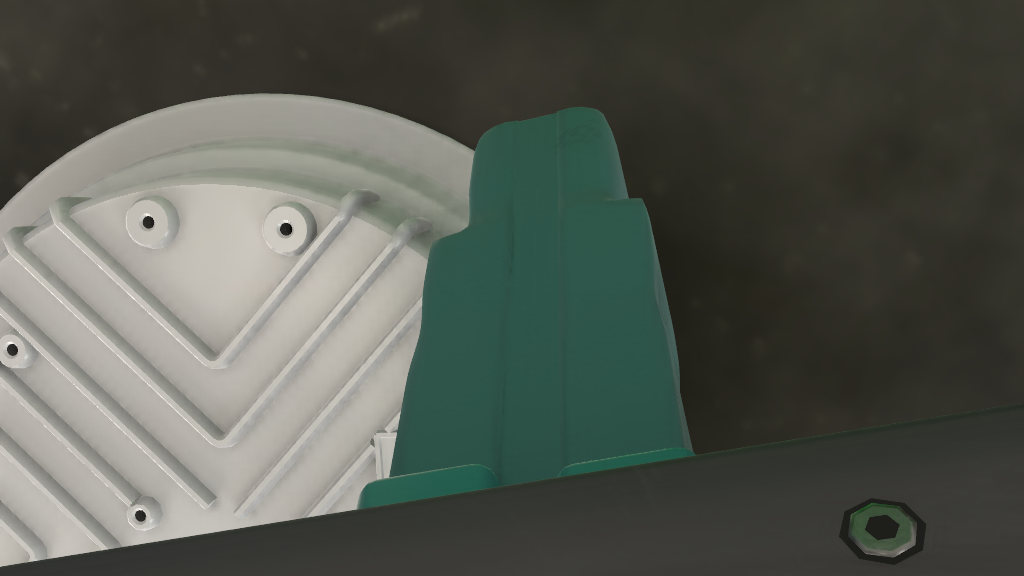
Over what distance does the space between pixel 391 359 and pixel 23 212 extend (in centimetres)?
9.2

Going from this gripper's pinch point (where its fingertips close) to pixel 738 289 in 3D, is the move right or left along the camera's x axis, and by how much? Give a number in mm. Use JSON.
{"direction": "right", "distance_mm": 36}

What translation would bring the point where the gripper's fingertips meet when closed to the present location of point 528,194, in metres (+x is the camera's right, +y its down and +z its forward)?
(-0.004, 0.006, -0.024)

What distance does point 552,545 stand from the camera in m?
0.063

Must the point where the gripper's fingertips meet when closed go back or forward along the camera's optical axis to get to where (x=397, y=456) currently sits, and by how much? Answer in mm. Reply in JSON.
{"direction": "back", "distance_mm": 58}

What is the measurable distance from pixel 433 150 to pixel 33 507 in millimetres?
100

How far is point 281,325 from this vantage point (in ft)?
0.560

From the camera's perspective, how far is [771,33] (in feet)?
0.577

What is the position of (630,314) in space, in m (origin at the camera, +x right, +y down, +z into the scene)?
(0.012, 0.003, 0.101)

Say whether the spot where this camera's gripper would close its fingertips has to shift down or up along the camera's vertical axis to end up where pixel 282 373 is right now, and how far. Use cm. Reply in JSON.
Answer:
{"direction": "down", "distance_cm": 3.3}

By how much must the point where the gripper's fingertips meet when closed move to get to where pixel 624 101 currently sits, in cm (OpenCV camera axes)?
(1.4, -1.7, 3.0)

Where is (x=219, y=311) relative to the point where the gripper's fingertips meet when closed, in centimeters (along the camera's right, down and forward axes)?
(-5.8, 2.2, 2.1)

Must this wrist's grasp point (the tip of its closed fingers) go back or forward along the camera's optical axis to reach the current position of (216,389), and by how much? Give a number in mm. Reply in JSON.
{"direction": "forward", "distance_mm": 22}

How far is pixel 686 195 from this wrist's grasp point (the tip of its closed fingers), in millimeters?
39

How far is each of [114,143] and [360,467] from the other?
8.6cm

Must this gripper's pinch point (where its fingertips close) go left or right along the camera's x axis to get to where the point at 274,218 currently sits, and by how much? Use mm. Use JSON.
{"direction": "left", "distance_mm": 47}

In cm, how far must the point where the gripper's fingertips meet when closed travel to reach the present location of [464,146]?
3.8

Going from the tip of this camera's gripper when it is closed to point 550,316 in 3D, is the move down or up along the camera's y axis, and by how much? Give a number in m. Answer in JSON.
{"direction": "down", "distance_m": 0.021}

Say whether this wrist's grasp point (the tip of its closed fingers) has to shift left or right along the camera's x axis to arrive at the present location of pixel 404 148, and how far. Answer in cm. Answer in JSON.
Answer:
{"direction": "left", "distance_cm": 2.7}

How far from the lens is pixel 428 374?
101 mm
